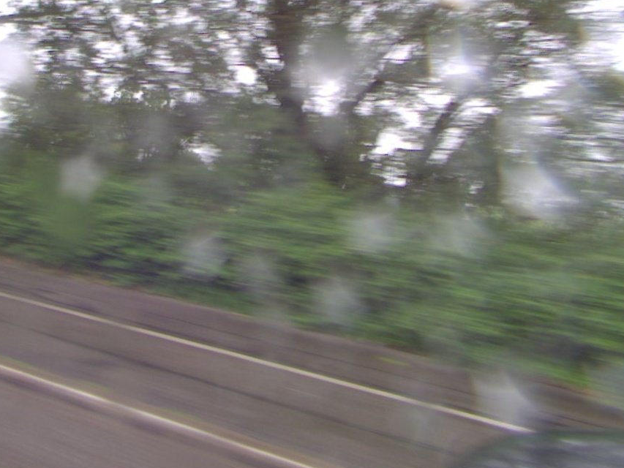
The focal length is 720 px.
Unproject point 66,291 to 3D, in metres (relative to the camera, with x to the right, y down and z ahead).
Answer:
(-2.96, 0.69, 8.42)

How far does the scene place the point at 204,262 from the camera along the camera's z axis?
8930 mm

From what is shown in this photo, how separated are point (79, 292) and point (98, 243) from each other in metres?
0.88

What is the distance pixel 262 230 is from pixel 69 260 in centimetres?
296

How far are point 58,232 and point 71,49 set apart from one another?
20.6 ft

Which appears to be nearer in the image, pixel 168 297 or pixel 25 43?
pixel 168 297

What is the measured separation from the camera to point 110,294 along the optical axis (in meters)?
8.62

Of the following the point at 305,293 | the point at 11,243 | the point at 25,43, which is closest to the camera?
the point at 305,293

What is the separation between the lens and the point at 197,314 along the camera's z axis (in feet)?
27.4

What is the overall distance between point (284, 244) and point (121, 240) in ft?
7.10

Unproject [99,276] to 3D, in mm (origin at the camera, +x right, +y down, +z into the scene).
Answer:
(-2880, 569, 9541)

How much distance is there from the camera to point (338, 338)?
819 centimetres

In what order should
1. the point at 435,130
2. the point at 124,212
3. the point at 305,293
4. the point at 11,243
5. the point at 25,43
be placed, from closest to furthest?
the point at 305,293
the point at 124,212
the point at 11,243
the point at 25,43
the point at 435,130

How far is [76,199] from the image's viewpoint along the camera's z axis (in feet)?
31.6

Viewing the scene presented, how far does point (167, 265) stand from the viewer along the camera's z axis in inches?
366

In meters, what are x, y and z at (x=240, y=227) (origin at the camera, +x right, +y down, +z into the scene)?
(-0.89, -0.08, 8.97)

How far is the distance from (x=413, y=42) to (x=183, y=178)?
3.51 metres

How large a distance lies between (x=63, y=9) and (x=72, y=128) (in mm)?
1834

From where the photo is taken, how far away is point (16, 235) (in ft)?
32.4

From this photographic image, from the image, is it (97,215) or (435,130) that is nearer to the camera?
(97,215)

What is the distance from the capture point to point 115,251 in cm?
953

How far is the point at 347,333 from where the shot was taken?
842 cm
